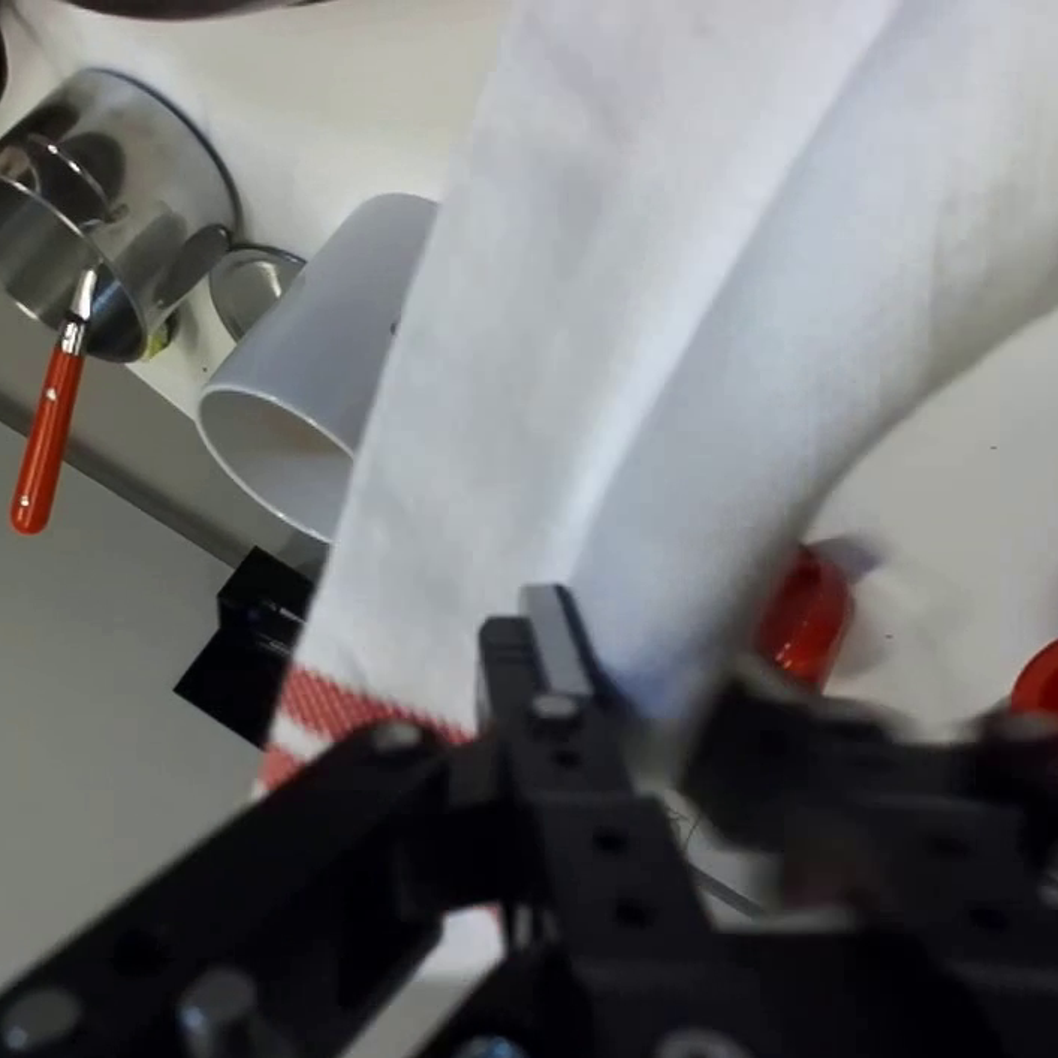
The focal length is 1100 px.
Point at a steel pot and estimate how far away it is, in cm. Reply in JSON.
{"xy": [98, 192], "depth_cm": 40.4}
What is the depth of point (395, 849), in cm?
11.2
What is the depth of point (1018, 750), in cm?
12.0
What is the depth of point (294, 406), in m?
0.35
